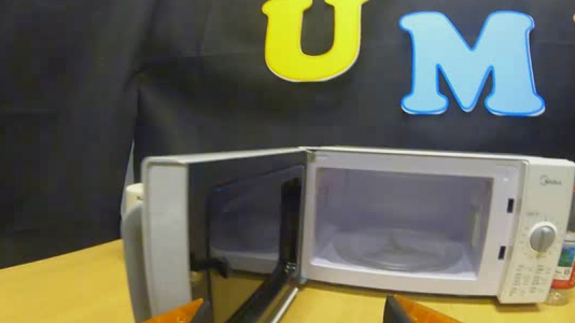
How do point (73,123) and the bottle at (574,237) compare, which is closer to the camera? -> the bottle at (574,237)
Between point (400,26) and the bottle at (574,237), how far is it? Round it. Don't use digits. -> sixty-seven centimetres
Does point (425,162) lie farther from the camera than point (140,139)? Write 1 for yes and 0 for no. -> 0
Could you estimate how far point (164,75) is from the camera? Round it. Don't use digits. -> one hundred three centimetres
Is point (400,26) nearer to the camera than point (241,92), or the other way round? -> point (400,26)
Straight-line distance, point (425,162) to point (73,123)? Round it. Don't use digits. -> ninety centimetres
